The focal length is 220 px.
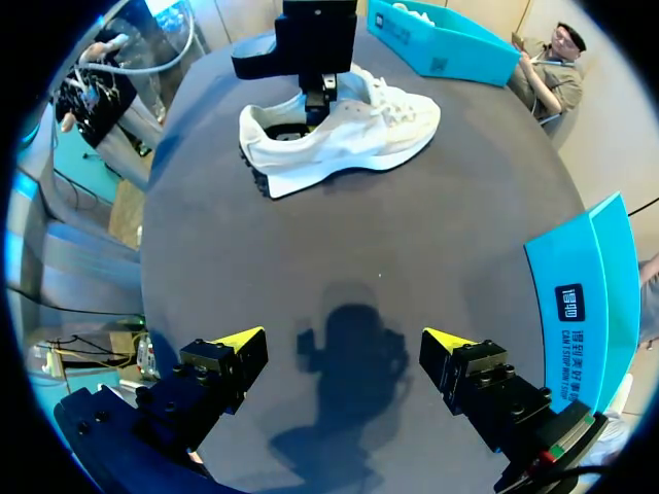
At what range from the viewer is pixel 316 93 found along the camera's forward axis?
0.168 meters

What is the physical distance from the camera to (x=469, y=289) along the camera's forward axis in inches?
9.78

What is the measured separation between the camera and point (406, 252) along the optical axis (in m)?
0.261

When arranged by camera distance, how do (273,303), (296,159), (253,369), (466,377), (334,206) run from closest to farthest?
1. (466,377)
2. (253,369)
3. (296,159)
4. (273,303)
5. (334,206)

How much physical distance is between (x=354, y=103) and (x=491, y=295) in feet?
0.961

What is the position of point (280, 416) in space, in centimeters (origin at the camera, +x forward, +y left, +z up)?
(21.9, 8.4, -21.6)

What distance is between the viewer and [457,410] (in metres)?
0.063

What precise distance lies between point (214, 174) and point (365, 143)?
0.248 m

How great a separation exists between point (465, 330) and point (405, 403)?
123mm

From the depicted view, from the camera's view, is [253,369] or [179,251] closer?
[253,369]

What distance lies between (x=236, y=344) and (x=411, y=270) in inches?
8.60

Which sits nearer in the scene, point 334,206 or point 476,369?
point 476,369

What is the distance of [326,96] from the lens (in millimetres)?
166

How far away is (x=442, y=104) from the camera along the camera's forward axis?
1.050 feet

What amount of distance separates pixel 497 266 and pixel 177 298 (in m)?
0.476

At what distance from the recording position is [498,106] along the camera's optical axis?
1.072 feet

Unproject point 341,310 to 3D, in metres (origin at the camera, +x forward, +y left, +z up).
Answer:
(0.249, 0.003, -0.067)

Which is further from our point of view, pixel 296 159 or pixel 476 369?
pixel 296 159

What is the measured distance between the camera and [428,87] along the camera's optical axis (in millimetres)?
332

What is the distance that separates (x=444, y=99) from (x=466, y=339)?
1.436 ft

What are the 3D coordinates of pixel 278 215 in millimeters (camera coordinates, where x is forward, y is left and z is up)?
(276, 87, 50)

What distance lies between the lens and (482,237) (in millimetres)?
263

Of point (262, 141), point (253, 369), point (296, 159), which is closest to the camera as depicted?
point (253, 369)
